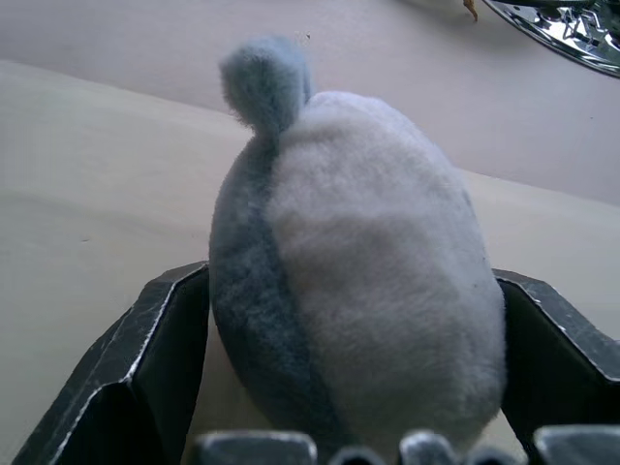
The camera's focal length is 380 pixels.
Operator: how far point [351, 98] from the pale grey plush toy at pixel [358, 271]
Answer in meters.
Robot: roughly 0.042 m
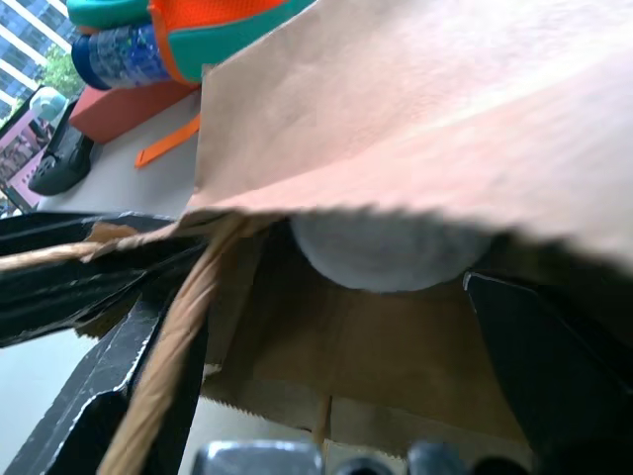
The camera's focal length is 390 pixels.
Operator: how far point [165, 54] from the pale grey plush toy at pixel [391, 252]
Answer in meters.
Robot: roughly 0.272 m
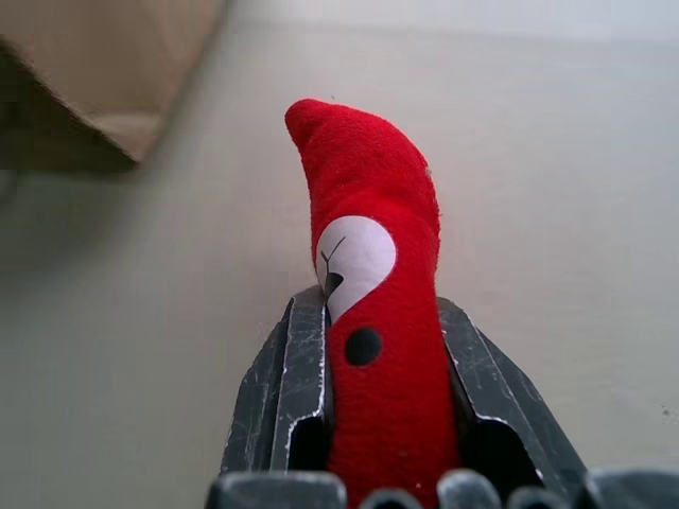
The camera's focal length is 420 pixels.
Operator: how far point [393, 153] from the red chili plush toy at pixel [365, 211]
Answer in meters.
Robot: roughly 0.016 m
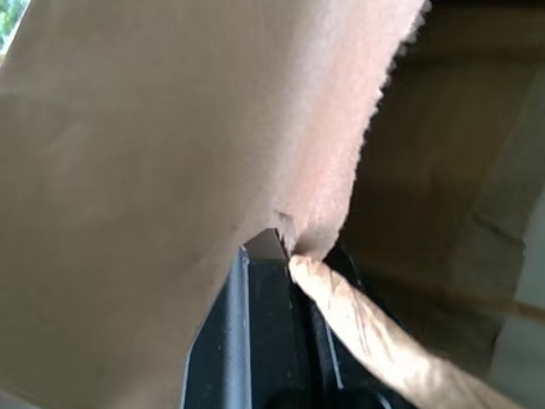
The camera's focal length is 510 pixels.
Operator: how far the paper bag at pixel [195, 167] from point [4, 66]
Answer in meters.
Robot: roughly 0.052 m
